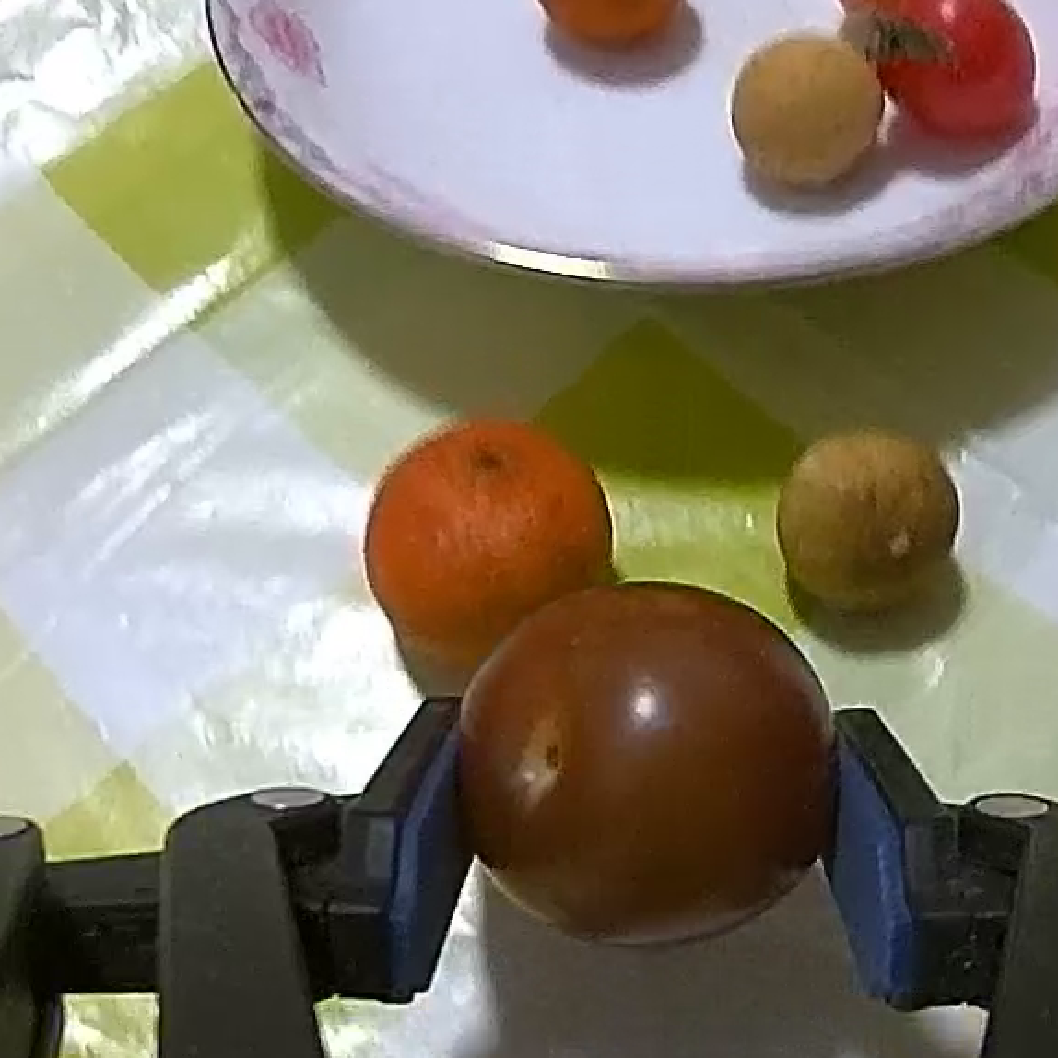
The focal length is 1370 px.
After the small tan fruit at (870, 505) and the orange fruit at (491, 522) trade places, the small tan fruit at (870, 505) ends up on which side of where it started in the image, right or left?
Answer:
Left
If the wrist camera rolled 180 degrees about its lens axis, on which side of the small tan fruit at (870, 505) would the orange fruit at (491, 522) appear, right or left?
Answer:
Right
